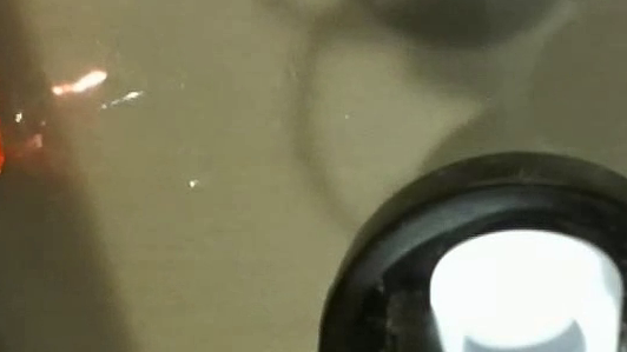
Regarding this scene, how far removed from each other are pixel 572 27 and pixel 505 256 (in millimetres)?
218

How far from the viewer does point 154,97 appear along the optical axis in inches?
17.13

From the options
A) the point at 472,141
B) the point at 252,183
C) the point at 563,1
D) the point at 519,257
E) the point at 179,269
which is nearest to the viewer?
the point at 519,257

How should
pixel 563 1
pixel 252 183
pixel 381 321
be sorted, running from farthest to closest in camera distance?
1. pixel 252 183
2. pixel 563 1
3. pixel 381 321

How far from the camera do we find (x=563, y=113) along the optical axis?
0.364 m

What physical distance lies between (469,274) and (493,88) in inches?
8.72

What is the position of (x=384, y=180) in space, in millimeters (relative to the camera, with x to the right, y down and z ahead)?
(33, 2, 402)

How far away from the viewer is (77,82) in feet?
1.475

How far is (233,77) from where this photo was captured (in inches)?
16.42

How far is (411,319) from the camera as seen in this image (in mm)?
151

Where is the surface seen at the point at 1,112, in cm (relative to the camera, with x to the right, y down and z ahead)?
(-16.2, -3.2, 47.1)

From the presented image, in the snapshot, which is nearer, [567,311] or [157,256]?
[567,311]

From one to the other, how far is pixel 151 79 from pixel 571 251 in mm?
307

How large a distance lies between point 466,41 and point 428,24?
0.018 m

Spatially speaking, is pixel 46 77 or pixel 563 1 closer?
pixel 563 1

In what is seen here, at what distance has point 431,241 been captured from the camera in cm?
17.7

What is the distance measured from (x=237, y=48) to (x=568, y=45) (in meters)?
0.150

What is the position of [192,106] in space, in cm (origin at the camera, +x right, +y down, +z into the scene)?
(-5.8, -3.3, 42.9)

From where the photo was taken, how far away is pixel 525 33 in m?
0.362

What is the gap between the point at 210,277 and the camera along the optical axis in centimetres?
45.2

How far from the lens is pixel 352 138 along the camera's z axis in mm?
403

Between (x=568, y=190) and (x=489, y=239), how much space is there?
26 millimetres

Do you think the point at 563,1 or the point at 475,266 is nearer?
the point at 475,266
